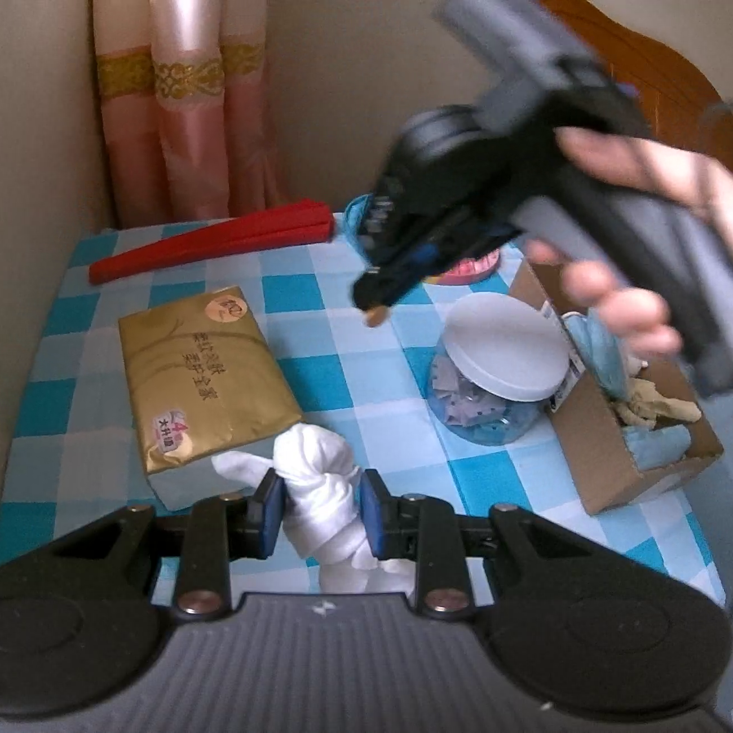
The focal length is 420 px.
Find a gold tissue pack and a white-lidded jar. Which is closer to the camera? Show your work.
Gold tissue pack: at (207, 388), depth ≈ 23.3 cm
White-lidded jar: at (498, 362), depth ≈ 25.6 cm
Depths: 23.3 < 25.6
Closer: gold tissue pack
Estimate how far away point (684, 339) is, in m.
0.100
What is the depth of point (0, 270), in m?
0.252
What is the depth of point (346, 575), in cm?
13.3
